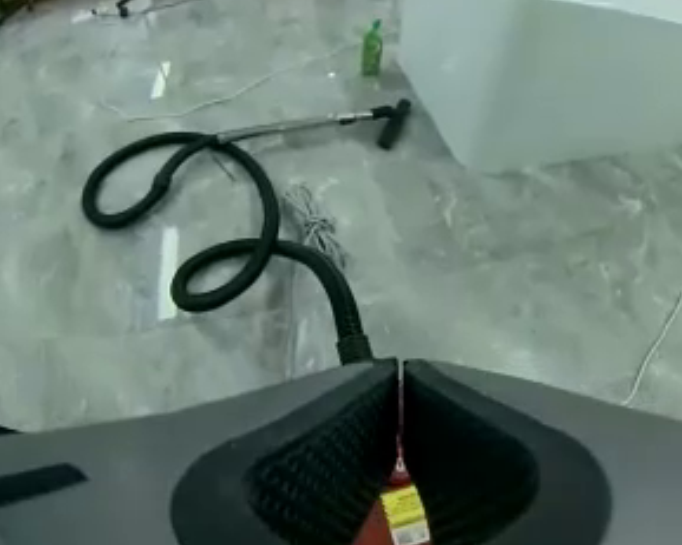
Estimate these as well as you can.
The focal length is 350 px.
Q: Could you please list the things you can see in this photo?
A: I can see a vacuum hose with a metal tube and a floor head, a green bottle, a bundled grey cord, thin white cables, a large white block-like object and a shiny floor, with the gripper in front.
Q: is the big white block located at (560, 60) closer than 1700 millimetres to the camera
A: Yes
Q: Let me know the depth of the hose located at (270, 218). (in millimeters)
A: 869
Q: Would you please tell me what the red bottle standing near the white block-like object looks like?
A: The bottle there is actually green rather than red, and it is standing upright on the floor.
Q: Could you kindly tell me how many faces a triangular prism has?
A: It has five faces.
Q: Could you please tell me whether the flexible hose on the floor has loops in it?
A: Yes, it does.
